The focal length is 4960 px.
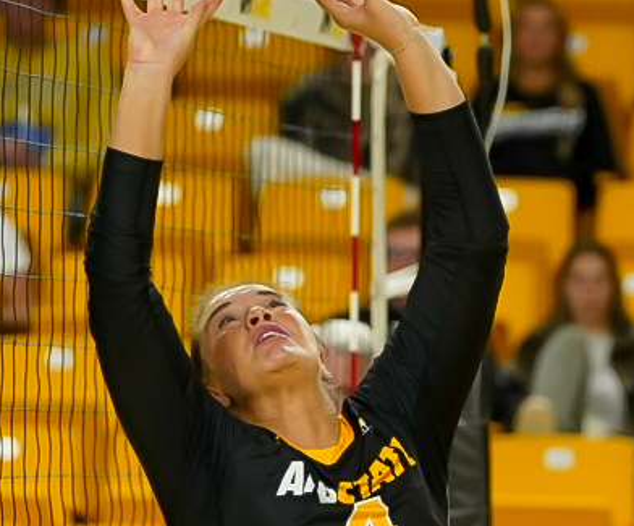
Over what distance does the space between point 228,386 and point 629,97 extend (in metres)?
13.6

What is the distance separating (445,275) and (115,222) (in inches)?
32.2

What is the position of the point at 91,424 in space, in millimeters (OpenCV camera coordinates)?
(-853, 611, 18724)

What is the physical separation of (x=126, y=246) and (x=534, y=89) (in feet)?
42.1

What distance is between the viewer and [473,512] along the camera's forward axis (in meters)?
12.0

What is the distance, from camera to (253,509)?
7857mm

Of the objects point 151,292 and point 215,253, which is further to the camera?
point 215,253

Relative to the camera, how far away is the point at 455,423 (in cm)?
845

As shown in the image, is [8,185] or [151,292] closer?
[151,292]

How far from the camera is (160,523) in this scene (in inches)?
652

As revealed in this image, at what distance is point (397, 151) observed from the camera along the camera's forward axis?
60.1ft

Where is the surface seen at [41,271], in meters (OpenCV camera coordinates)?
(-1.06, 0.03, 18.97)

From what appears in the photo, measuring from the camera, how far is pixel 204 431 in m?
7.98

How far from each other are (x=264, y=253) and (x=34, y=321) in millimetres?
1031

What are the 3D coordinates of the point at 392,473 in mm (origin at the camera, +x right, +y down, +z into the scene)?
(122, 342, 8065)

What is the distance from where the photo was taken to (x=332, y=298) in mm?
18236

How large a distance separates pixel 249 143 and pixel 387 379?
32.1 feet

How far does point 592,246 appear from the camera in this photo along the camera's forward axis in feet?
58.9

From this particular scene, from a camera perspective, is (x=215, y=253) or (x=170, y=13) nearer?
(x=170, y=13)

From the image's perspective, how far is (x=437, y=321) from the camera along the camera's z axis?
8.38m

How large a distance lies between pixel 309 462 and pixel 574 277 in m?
10.1
